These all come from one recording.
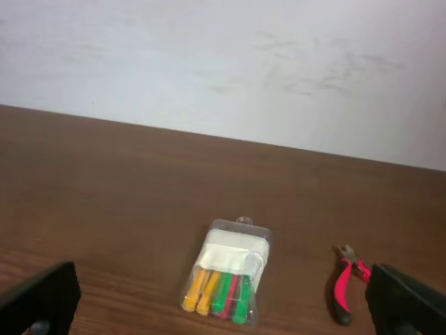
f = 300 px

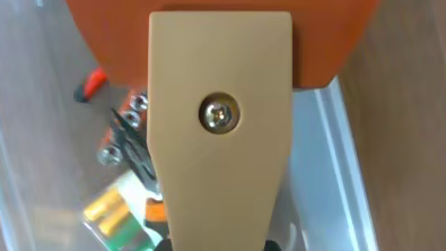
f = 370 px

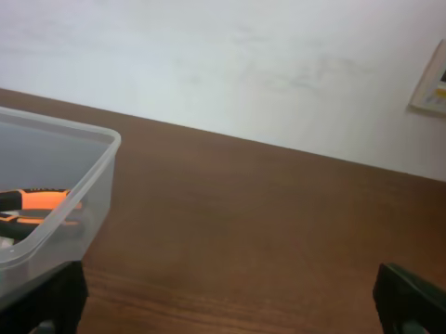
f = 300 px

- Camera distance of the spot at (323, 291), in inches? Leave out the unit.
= 12.6
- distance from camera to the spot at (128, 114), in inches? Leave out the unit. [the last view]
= 24.6
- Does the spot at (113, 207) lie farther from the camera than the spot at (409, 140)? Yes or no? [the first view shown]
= No.
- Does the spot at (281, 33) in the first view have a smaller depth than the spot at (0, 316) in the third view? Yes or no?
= No.
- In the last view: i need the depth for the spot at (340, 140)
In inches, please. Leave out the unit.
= 24.4
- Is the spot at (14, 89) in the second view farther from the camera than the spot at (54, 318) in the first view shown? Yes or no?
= Yes.
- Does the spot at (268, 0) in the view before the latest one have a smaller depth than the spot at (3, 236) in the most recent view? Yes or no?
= Yes.
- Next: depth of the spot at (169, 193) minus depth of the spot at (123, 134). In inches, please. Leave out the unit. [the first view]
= -6.2
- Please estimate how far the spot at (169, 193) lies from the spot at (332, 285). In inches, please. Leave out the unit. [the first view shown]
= 9.6
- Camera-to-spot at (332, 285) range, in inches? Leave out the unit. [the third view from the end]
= 12.7
